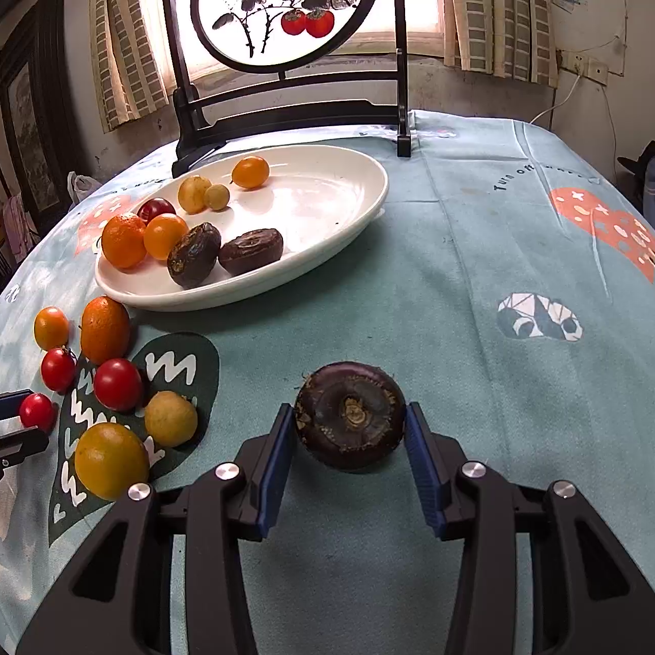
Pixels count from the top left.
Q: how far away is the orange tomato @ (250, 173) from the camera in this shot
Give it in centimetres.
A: Roughly 27.7 cm from the viewpoint.
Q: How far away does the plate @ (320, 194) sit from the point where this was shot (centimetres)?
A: The depth is 26.8 cm.
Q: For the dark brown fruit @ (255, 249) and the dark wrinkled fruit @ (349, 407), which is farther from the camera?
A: The dark brown fruit is further away.
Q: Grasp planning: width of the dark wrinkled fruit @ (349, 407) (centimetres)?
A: Roughly 4.1 cm.
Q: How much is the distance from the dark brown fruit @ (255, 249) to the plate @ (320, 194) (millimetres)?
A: Straight line: 125 mm.
